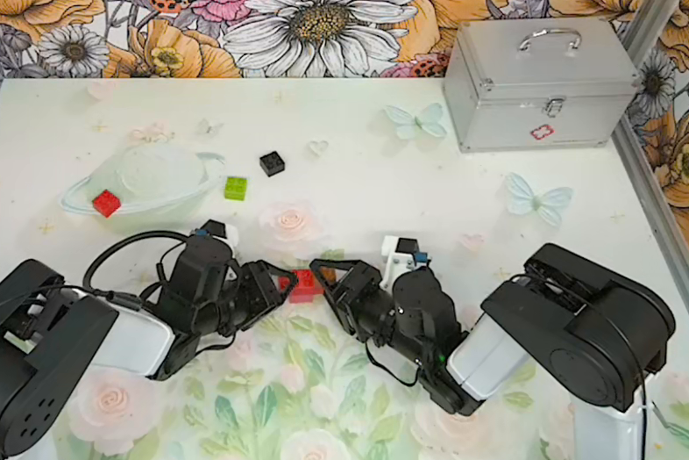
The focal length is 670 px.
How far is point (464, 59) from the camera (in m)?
1.11
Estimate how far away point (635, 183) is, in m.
1.14
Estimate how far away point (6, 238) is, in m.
1.03
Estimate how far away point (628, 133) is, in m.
1.23
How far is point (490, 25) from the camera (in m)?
1.17
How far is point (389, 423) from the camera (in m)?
0.86
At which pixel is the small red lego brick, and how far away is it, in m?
(106, 202), 1.066 m
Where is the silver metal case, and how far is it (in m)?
(538, 83), 1.053 m
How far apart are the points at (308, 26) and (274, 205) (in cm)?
33.1
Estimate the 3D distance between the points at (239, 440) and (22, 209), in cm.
50.5
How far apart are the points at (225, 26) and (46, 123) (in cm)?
36.8
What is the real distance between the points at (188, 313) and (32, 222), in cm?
41.3
